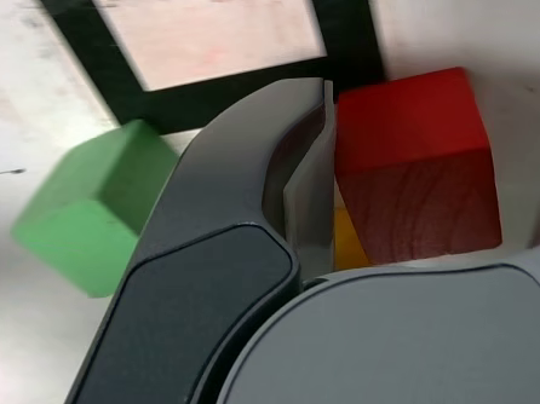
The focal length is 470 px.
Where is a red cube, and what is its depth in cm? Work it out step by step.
Location: (417, 166)
Edges: (337, 180), (491, 155)
Size in the image = sqrt((491 - 337)^2 + (180 - 155)^2) = 156 px
Real size ≈ 3.9 cm
Depth = focal length * real size / size in the image = 470 * 3.9 / 156 = 11.8 cm
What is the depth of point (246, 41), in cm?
14.2
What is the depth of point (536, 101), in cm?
14.8
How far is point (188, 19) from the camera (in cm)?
13.9
